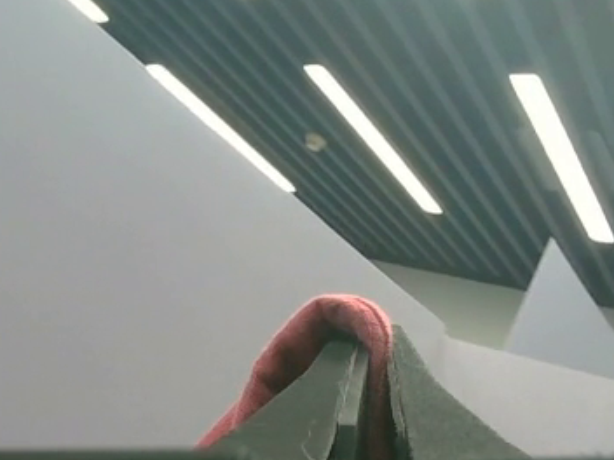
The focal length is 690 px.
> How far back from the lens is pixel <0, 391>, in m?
Around 0.584 m.
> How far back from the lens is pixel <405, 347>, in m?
Around 0.124 m.
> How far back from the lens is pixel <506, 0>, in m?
Around 2.171 m.
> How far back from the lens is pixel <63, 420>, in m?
Around 0.617 m.
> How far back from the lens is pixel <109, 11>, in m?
Around 3.443 m.
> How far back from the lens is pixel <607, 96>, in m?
Around 2.257 m.
